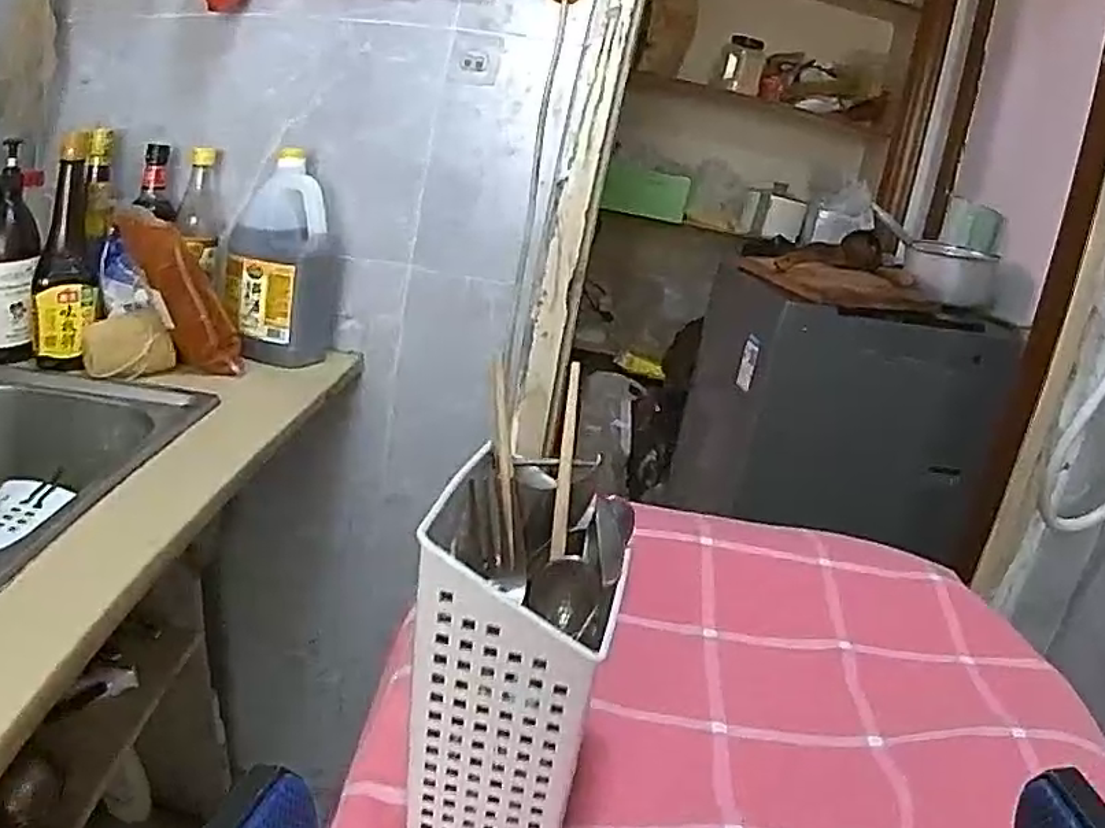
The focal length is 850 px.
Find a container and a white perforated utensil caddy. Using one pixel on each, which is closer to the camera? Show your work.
Container: pixel (280, 255), depth ≈ 83.4 cm
White perforated utensil caddy: pixel (501, 688), depth ≈ 31.7 cm
Compare the depths: 31.7 < 83.4
Answer: white perforated utensil caddy
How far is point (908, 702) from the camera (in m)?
0.563
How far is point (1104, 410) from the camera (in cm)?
105.2
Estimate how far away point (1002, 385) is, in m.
1.476
